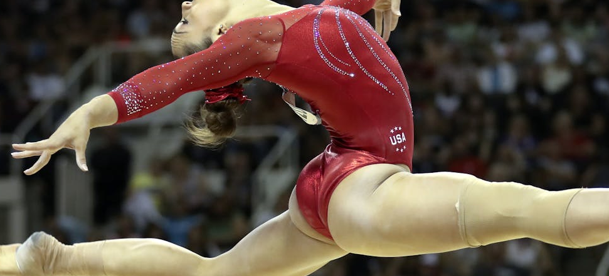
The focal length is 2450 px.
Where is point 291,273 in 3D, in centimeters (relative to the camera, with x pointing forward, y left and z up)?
(822, 4, -46)

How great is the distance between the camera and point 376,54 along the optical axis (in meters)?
7.76

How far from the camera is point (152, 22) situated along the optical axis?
26.6 metres

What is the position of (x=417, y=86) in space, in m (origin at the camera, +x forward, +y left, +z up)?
(23.06, -1.06, 0.49)

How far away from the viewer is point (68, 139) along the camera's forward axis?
684 cm

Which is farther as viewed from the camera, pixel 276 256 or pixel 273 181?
pixel 273 181

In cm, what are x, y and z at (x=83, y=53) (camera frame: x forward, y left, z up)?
(2615, 235, 90)

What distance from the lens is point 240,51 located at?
7.30 metres

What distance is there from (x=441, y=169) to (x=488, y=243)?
12.8 m

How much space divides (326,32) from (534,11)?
1622 centimetres

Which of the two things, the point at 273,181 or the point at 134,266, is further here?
the point at 273,181

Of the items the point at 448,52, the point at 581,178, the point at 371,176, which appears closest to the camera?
the point at 371,176

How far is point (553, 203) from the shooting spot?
6.80m

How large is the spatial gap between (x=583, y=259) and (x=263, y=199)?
3.21m

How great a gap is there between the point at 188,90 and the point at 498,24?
16.5 meters

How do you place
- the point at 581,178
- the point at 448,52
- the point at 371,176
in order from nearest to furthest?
the point at 371,176 → the point at 581,178 → the point at 448,52

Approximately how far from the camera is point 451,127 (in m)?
21.1

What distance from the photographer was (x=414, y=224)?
7098 millimetres

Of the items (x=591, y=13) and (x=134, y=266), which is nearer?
(x=134, y=266)

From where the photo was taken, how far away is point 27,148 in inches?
268

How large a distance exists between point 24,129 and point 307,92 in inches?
608

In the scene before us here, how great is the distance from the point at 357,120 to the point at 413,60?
50.8 feet

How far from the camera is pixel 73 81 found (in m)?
24.4
